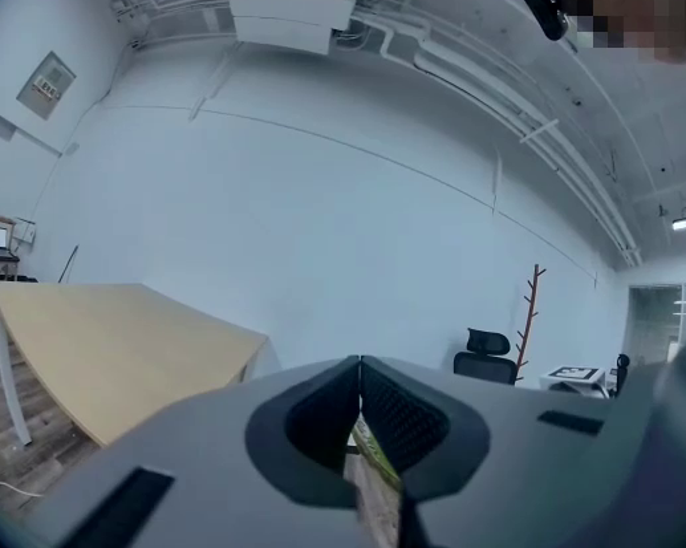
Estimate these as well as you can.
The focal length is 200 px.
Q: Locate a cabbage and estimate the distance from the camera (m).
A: can't see any cabbage
Q: Estimate depth: point (499, 185). (in m)
A: about 1.35 metres
Q: Where in the image can you see the coat rack?
A: (532, 311)
